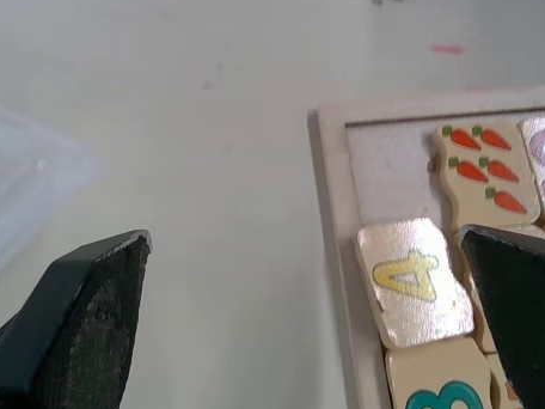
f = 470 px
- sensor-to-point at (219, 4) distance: 18.1 cm
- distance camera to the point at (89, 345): 7.0 cm
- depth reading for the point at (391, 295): 14.1 cm
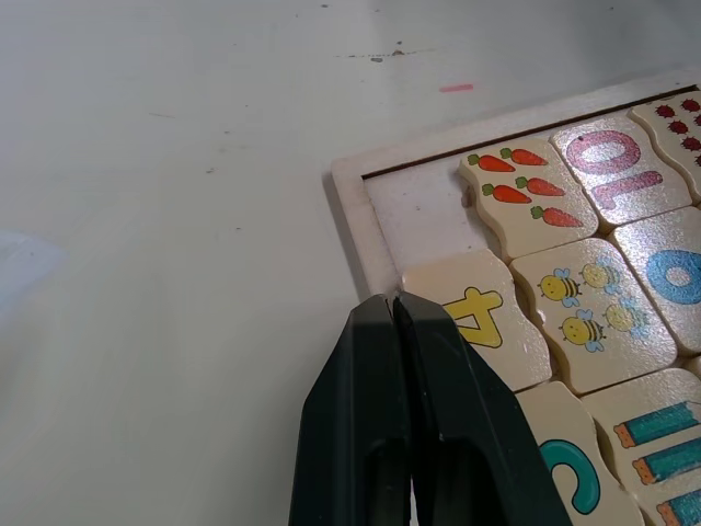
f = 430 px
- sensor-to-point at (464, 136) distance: 13.9 cm
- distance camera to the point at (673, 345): 10.1 cm
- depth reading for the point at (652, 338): 10.2 cm
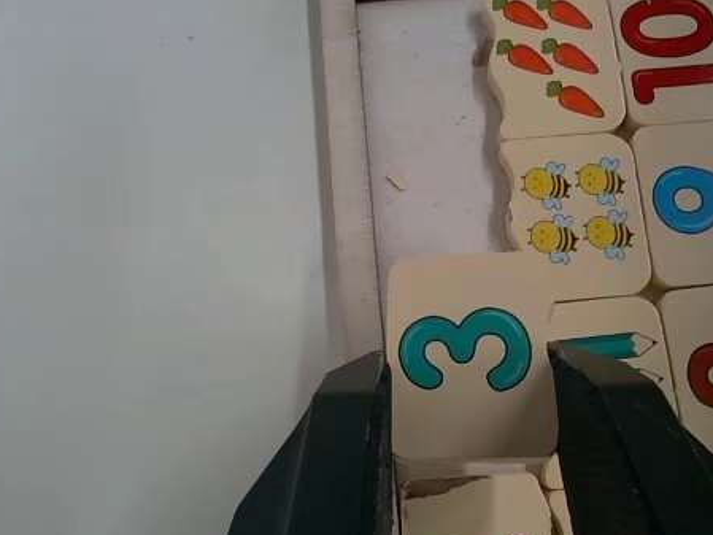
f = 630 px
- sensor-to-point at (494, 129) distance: 13.9 cm
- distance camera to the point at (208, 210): 14.4 cm
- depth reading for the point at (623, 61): 13.7 cm
